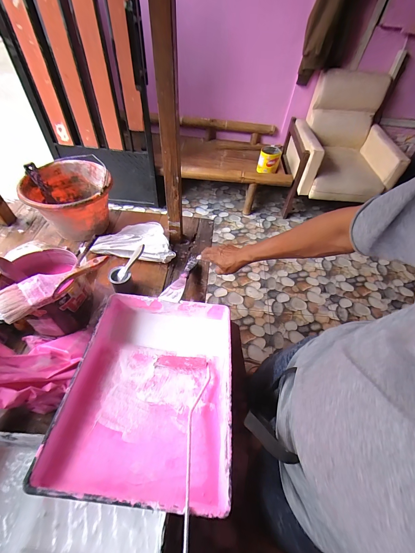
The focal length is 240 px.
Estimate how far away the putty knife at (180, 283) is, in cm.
66.1
